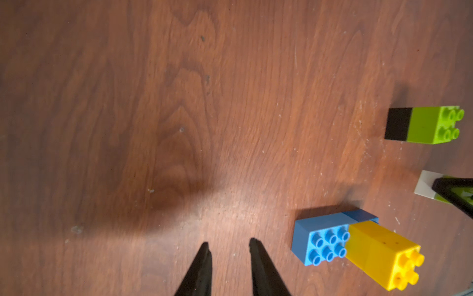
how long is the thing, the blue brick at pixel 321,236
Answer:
2.5 in
